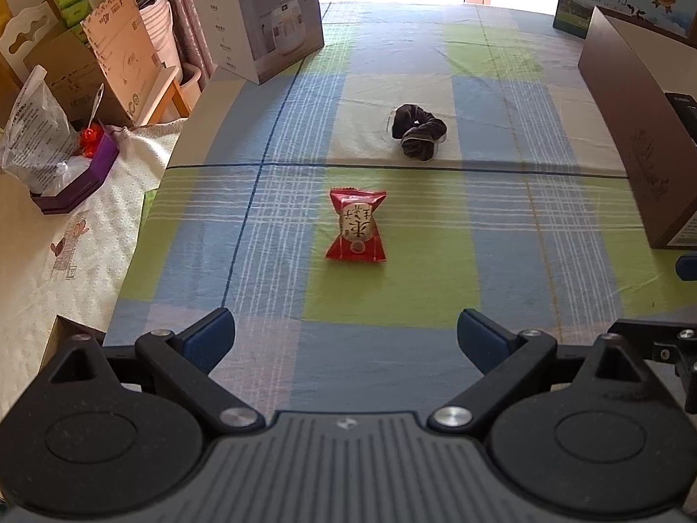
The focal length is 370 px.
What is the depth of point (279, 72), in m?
0.485
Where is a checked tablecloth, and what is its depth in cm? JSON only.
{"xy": [525, 255], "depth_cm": 30.0}
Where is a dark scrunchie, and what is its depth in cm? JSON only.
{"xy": [417, 130], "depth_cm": 34.3}
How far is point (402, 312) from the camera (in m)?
0.282
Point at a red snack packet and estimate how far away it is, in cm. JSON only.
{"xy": [356, 226], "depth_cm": 30.4}
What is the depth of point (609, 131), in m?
0.379
